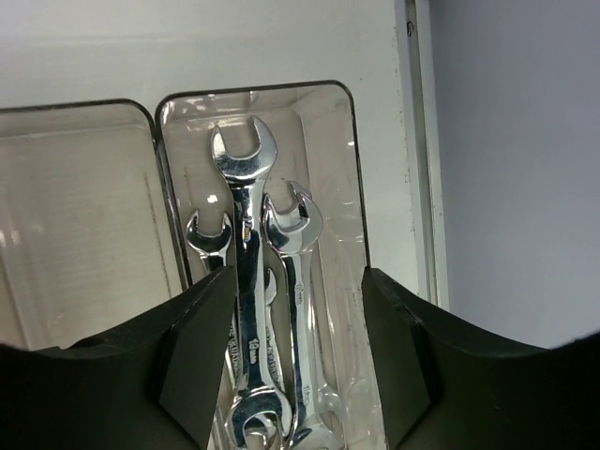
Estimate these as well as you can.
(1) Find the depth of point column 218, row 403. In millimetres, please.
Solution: Somewhere near 211 mm.
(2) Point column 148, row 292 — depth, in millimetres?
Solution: Estimated at 192 mm.
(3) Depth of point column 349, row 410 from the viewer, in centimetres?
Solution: Somewhere near 24.0 cm.
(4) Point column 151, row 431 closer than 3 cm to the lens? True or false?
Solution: false
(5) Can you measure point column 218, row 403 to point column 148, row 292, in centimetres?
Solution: Around 7.7 cm, point to point.
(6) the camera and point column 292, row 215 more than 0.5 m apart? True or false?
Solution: false
